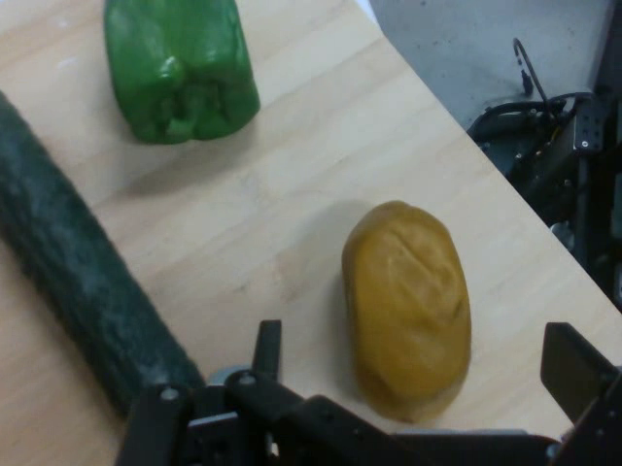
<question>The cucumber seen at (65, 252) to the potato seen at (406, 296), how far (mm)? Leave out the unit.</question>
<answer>142</answer>
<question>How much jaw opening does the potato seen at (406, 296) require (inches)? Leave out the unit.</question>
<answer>1.9</answer>
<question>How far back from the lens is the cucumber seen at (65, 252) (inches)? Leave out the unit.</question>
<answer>9.7</answer>
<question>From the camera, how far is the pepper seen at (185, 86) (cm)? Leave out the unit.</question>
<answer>25.5</answer>
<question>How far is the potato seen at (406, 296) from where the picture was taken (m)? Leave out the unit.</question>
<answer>0.228</answer>
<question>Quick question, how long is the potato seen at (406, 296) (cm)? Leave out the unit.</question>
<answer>8.9</answer>
